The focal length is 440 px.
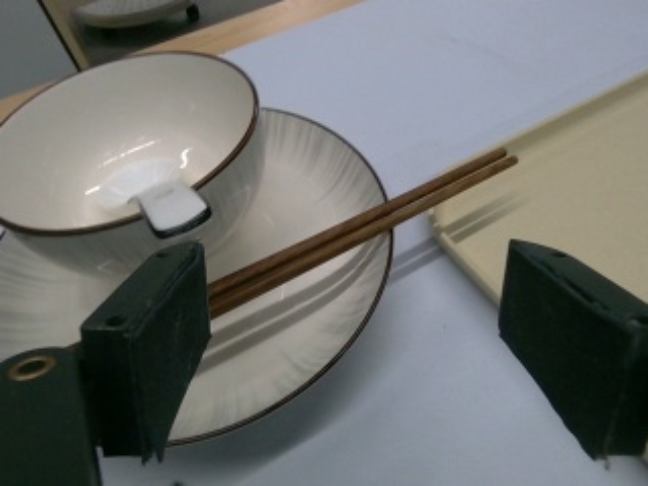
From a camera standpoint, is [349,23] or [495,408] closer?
[495,408]

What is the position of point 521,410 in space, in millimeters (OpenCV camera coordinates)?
(75, 64, 169)

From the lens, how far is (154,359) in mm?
71

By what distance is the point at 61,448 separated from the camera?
0.05 meters

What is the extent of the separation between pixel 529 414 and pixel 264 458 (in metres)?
0.10

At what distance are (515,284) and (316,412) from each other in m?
0.11

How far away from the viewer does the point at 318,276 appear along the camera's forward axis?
0.668ft

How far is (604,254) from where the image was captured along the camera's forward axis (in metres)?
0.20

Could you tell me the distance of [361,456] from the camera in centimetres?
16.2

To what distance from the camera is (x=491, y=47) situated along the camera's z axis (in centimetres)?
32.0

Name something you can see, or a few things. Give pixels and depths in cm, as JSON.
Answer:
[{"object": "bowl", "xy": [114, 150], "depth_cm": 21.5}, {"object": "white spoon", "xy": [169, 207], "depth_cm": 12.8}, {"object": "chopsticks", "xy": [359, 221], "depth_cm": 18.3}]

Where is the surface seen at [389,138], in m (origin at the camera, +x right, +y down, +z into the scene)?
(0.040, -0.063, 0.268)

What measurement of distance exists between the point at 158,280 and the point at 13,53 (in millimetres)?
1350

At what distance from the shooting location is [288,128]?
0.24m

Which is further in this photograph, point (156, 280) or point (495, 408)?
point (495, 408)

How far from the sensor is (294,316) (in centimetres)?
19.2

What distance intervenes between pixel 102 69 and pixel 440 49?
23.3cm
